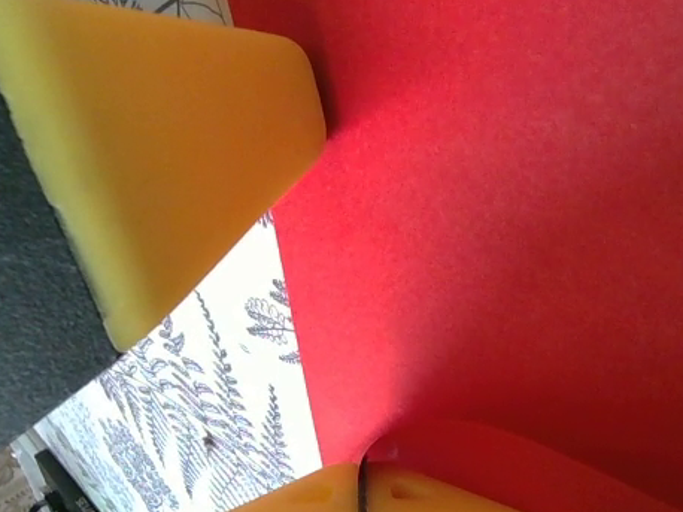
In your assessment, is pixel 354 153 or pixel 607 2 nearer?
pixel 607 2

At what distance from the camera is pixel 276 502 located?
7.5cm

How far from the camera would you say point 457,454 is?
0.08 m

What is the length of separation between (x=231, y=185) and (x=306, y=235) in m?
0.03

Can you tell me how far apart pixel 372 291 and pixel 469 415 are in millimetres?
22

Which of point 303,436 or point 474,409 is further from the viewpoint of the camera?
point 303,436

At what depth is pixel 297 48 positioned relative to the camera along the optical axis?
0.243 feet

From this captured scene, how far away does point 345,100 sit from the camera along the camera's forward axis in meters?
0.08

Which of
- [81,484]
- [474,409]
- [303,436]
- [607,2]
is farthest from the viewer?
[81,484]

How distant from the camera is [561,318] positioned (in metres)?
0.06

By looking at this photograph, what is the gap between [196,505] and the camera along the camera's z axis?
20.7 centimetres

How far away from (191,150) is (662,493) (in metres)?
0.06

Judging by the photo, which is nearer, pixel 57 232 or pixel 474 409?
pixel 57 232

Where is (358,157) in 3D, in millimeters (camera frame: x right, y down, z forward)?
(2, -13, 78)

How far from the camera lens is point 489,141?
0.06m

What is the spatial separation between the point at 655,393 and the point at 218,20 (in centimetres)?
7.9

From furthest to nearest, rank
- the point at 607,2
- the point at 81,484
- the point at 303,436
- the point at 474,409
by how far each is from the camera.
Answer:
1. the point at 81,484
2. the point at 303,436
3. the point at 474,409
4. the point at 607,2

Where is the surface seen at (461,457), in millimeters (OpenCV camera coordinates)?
(17, 28, 80)

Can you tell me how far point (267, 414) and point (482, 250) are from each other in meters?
0.08

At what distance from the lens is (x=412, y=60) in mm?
66

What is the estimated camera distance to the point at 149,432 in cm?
21.4

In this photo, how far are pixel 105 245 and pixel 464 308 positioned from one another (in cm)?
4.3

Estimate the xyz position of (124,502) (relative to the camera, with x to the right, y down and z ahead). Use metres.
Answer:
(-0.115, 0.131, 0.307)
